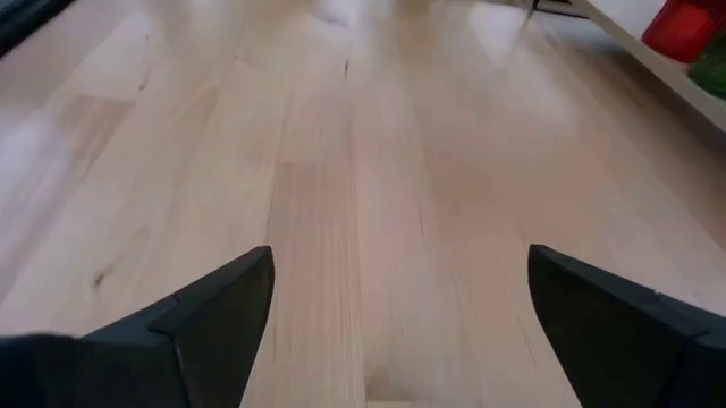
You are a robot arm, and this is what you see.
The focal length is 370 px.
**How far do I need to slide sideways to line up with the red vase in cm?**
right: 26.6 cm

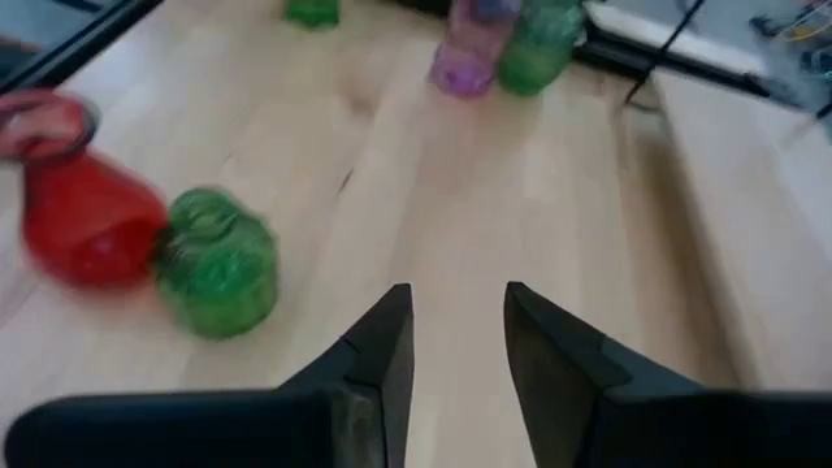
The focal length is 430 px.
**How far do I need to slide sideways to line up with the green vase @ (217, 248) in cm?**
left: 10.7 cm

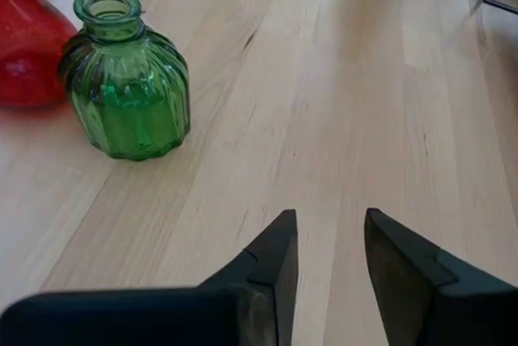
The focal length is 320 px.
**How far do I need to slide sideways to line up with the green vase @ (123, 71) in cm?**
left: 9.7 cm

